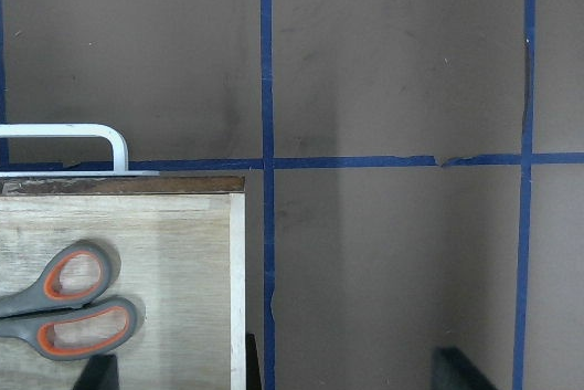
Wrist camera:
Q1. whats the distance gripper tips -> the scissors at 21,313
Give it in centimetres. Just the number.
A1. 26.1

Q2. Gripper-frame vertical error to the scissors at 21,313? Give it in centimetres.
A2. down by 5.8

